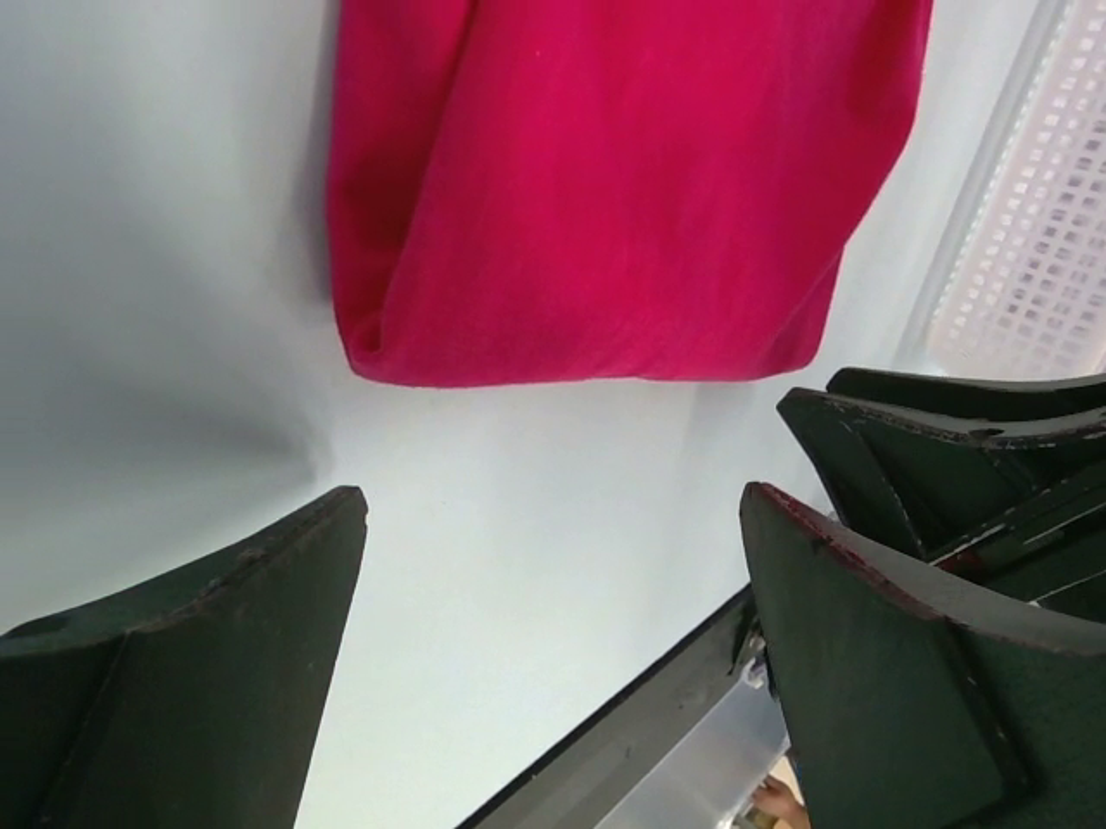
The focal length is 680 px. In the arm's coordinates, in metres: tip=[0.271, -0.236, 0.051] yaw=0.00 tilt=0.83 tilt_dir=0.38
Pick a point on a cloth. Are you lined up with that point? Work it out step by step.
Cloth: pixel (581, 189)
Where the gripper would land if lowered straight down: (435, 424)
Gap right in the picture ≈ 0.026 m
Gap up in the picture ≈ 0.059 m
Picture right, in the arm's axes = (cos(yaw), sin(yaw)) = (cos(0.00), sin(0.00)) = (1.000, 0.000)
Picture up, in the arm's axes = (-sin(yaw), cos(yaw)) = (0.000, 1.000)
Move = gap right × picture right + gap up × picture up = 0.026 × (1.000, 0.000) + 0.059 × (0.000, 1.000) = (0.026, 0.059) m
New position = tip + move = (0.271, -0.236) + (0.026, 0.059) = (0.297, -0.177) m
Length of the move = √(0.026² + 0.059²) = 0.064 m
Lined up (within 0.02 m)? 0.064 ≥ 0.02, so no
